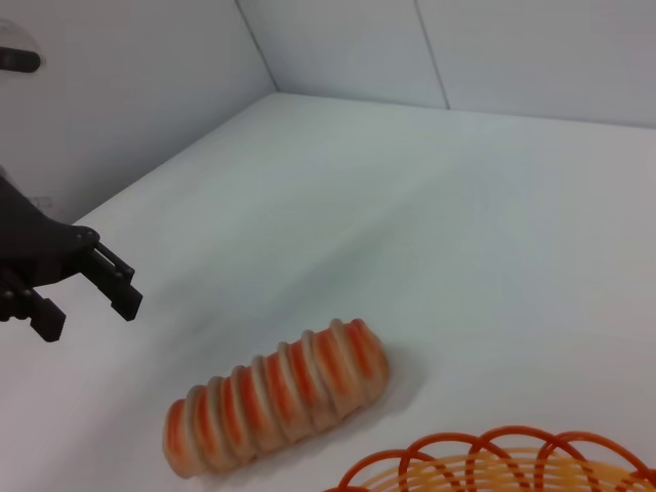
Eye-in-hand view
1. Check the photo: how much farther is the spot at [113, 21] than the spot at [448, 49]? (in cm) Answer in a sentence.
Subtracting the depth of the spot at [448, 49] from that of the spot at [113, 21] gives 29.1 centimetres.
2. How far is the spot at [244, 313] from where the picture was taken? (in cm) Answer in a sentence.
Looking through the camera, the spot at [244, 313] is about 51.6 centimetres away.
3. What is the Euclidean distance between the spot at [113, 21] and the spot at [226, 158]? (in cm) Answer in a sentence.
Between the spot at [113, 21] and the spot at [226, 158], the distance is 27.0 centimetres.
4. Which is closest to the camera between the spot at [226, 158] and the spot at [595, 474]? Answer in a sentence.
In the comparison between the spot at [226, 158] and the spot at [595, 474], the closer to the camera is the spot at [595, 474].
